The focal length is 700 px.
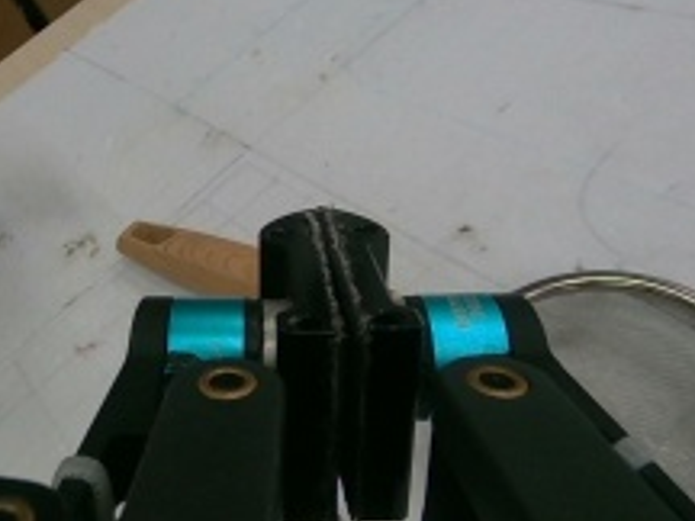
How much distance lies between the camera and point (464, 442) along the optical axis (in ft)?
0.211

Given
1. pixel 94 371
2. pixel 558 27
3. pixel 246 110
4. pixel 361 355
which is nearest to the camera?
pixel 361 355

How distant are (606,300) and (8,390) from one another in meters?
0.197

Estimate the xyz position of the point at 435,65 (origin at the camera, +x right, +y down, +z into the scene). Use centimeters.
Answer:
(3.4, -7.7, 28.3)

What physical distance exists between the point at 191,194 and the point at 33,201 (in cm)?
9.2

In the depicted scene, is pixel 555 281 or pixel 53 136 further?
pixel 53 136

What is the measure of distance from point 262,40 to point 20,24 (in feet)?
5.553

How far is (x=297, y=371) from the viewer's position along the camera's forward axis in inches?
2.96

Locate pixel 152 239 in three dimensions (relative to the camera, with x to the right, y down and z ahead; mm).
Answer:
(-72, -8, 252)

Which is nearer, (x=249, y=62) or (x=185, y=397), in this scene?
(x=185, y=397)

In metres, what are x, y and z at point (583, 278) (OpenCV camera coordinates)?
(0.062, 0.005, 0.197)

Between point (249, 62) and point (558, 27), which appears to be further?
point (249, 62)

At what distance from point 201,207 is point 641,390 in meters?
0.167

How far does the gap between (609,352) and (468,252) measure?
0.051 m

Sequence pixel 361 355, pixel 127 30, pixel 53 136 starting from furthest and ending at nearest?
pixel 127 30 > pixel 53 136 > pixel 361 355

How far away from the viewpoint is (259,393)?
6.5cm

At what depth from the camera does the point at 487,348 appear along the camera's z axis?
0.080 m

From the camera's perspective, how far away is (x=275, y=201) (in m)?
0.261

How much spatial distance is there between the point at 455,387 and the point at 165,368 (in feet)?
0.101

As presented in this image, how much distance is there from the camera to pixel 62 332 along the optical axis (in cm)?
24.9

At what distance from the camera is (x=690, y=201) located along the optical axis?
206 millimetres

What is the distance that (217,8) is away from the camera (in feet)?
1.252

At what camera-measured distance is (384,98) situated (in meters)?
0.280
